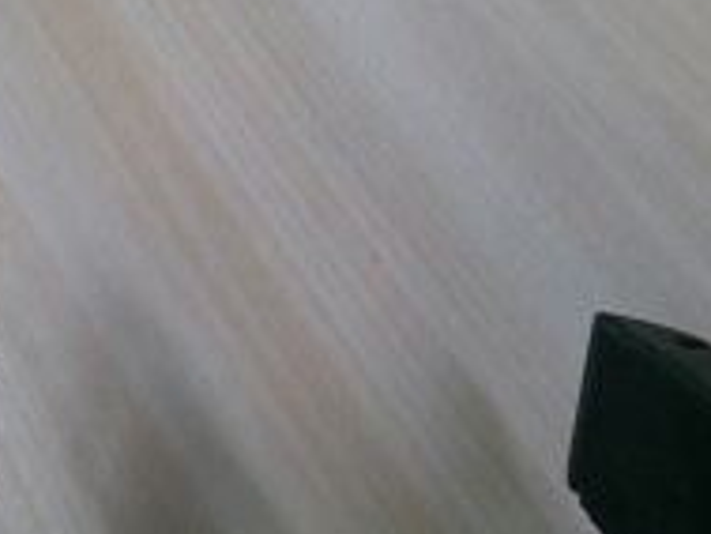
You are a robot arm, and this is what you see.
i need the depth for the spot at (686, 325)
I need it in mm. 133 mm.
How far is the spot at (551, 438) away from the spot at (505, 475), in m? 0.009 m.
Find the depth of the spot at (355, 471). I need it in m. 0.124 m.
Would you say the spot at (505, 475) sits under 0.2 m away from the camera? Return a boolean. True
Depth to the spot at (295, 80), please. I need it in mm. 137 mm.
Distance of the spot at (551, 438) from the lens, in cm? 12.8 cm.
